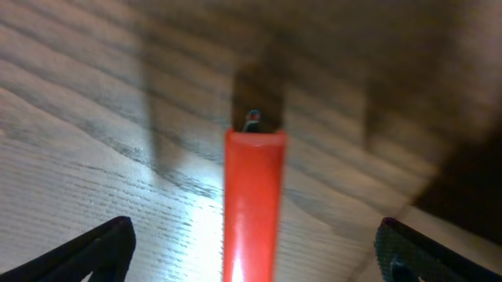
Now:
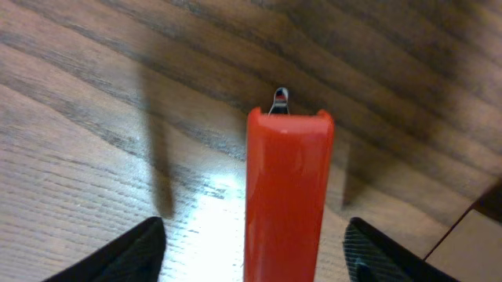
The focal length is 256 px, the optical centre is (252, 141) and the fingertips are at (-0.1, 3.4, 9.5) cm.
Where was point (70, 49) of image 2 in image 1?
[92, 82]
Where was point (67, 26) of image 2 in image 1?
[90, 65]
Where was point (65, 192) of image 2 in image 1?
[82, 192]
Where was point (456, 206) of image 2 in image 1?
[397, 202]
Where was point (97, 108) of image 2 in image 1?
[111, 126]
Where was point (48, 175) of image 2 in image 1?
[69, 178]
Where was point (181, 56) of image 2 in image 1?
[176, 86]
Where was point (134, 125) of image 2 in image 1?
[139, 139]
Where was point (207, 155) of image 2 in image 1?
[197, 162]
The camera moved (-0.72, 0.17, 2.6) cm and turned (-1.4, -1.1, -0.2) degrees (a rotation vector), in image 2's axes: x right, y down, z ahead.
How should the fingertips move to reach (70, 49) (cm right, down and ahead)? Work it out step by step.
In image 1: (92, 82)
Lens distortion: small
Corrected for the turn = (92, 82) rotated by (1.4, 1.1, 0.2) degrees = (98, 76)
Disparity in x = 98 - 70 = 28 px
Pixels from centre = 98 - 252 = -154 px
Depth = (focal length × move right - pixels from centre × move ahead) / disparity = (256 × (-0.72) - (-154) × 2.6) / 28 = (-184.32 - (-400.4)) / 28 = 216.08 / 28 = 7.7 cm
Right of the camera = (x - centre x) × depth / focal length = (70 - 252) × 7.7 / 256 = -5.5 cm
Down from the camera = (y - centre y) × depth / focal length = (49 - 141) × 7.7 / 256 = -2.8 cm
From the fingertips = (right, down, depth) - fingertips = (-5.5, -2.8, 7.7) - (-0.1, 3.4, 9.5) = (-5.4, -6.2, -1.8) cm
Between the fingers? no
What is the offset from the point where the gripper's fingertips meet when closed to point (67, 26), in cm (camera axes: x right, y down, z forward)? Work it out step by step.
In image 1: (90, 65)
Lens distortion: small
Corrected for the turn = (90, 65) rotated by (1.4, 1.1, 0.2) degrees = (96, 59)
Disparity in y = 59 - 26 = 33 px
Pixels from centre = 59 - 141 = -82 px
Depth = (focal length × move down - pixels from centre × move ahead) / disparity = (256 × 0.17 - (-82) × 2.6) / 33 = (43.52 - (-213.2)) / 33 = 256.72 / 33 = 7.8 cm
Right of the camera = (x - centre x) × depth / focal length = (67 - 252) × 7.8 / 256 = -5.6 cm
Down from the camera = (y - centre y) × depth / focal length = (26 - 141) × 7.8 / 256 = -3.5 cm
From the fingertips = (right, down, depth) - fingertips = (-5.6, -3.5, 7.8) - (-0.1, 3.4, 9.5) = (-5.5, -6.9, -1.7) cm
Between the fingers? no
